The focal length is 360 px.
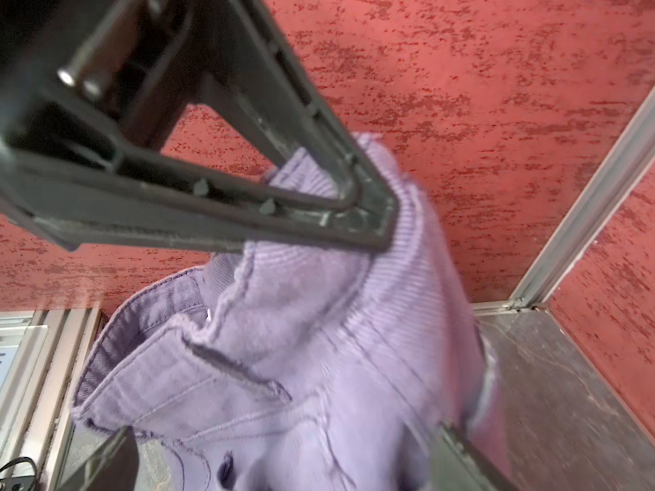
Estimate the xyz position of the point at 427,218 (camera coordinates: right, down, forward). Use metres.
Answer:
(0.026, -0.007, 0.102)

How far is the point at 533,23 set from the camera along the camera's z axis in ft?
1.336

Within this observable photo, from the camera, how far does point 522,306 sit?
2.321 feet

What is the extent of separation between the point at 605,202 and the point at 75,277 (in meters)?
0.758

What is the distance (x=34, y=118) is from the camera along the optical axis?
0.055 metres

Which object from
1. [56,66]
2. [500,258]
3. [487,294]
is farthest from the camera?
[487,294]

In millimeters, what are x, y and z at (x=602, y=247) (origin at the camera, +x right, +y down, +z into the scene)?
(406, 3, 609)

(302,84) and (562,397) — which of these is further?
(562,397)

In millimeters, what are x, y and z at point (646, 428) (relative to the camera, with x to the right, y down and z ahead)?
(410, 224, 539)

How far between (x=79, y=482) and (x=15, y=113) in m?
0.067

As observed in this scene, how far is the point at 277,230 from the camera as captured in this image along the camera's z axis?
8.2cm

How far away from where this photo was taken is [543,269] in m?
0.672

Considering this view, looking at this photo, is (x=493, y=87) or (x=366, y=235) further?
(x=493, y=87)

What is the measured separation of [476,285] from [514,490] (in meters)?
0.648

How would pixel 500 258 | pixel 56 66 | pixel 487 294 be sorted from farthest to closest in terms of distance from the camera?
pixel 487 294, pixel 500 258, pixel 56 66

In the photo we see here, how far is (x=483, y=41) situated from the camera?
15.92 inches

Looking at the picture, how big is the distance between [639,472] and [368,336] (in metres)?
0.574

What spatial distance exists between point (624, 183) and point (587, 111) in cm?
12.9

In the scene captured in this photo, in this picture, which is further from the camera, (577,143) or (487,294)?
(487,294)

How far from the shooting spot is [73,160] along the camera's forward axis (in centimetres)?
6.2

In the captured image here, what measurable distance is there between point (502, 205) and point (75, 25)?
23.35 inches

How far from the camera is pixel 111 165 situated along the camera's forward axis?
63 millimetres

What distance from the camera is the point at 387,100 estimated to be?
16.37 inches
